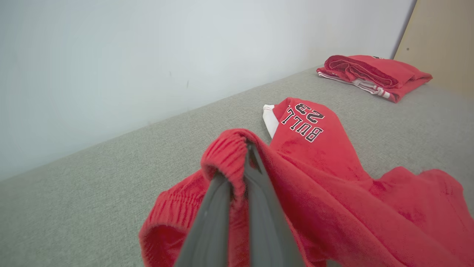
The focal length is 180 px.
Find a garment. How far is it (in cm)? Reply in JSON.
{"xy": [389, 78], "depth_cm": 32.7}
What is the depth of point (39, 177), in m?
0.231
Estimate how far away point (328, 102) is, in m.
0.328
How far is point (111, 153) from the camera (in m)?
0.259
